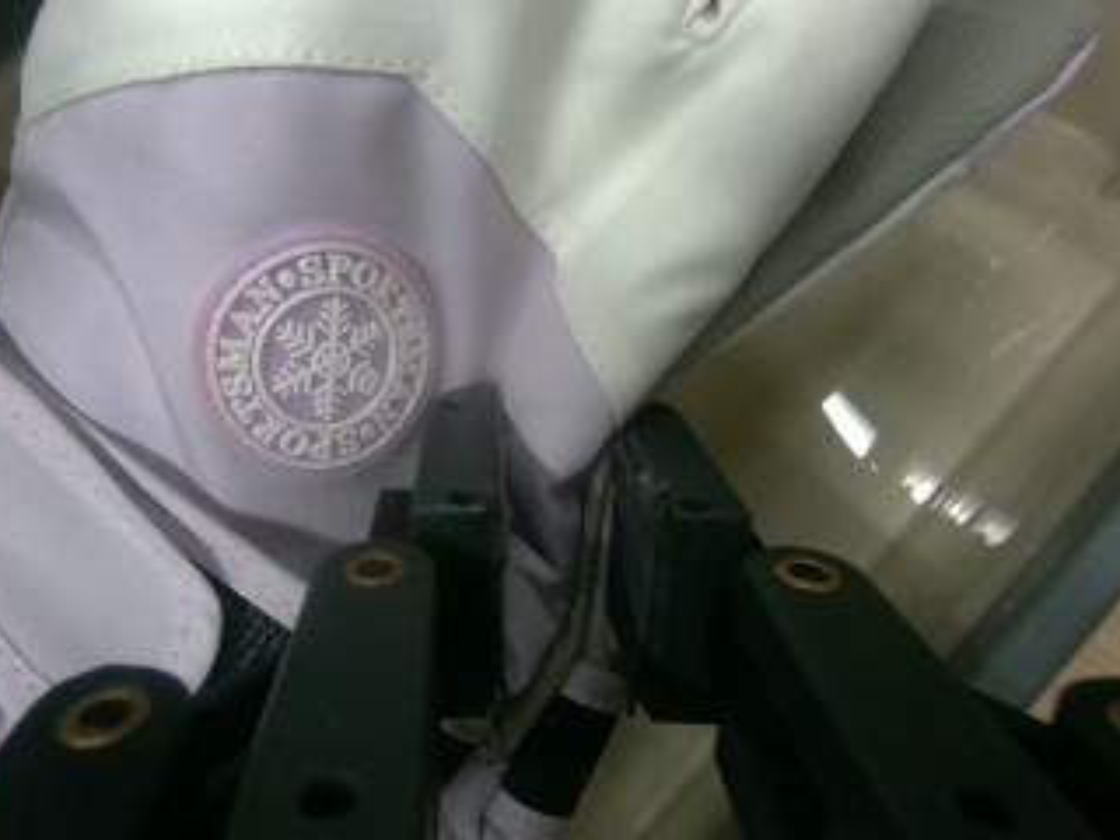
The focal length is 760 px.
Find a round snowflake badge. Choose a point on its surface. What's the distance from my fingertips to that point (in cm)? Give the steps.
Where the fingertips would meet: at (531, 463), depth ≈ 11.2 cm
Round snowflake badge: at (327, 351), depth ≈ 8.5 cm
Ahead = object depth - fingertip depth = 8.5 - 11.2 = -2.7 cm
Right of the fingertips ≈ -2.5 cm
Down from the fingertips ≈ -1.4 cm
Total distance = √(ahead² + right² + down²) = √((-2.7)² + (-2.5)² + (-1.4)²) = 3.9 cm
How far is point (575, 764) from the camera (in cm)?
9.0
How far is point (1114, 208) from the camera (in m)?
0.16
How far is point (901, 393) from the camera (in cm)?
15.6
